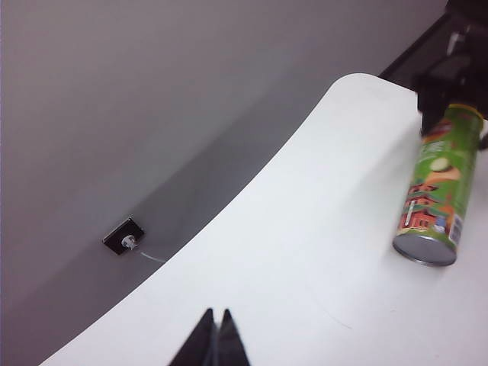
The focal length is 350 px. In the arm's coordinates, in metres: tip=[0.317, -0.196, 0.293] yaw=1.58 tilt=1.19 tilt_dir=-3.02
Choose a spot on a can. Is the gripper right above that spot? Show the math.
Can: at (438, 195)
Going straight down, the gripper lands: below the image
Offset right in the image ≈ 0.159 m
Offset up in the image ≈ 0.213 m
Image right, in the arm's axes = (cos(yaw), sin(yaw)) = (cos(1.58), sin(1.58)) = (-0.009, 1.000)
Image up, in the arm's axes = (-sin(yaw), cos(yaw)) = (-1.000, -0.009)
Move = offset right × image right + offset up × image up = 0.159 × (-0.009, 1.000) + 0.213 × (-1.000, -0.009) = (-0.214, 0.157) m
Goal = tip + move = (0.317, -0.196) + (-0.214, 0.157) = (0.103, -0.039) m
Length of the move = √((-0.214)² + 0.157²) = 0.265 m
Lined up (within 0.02 m)? 0.265 ≥ 0.02, so no
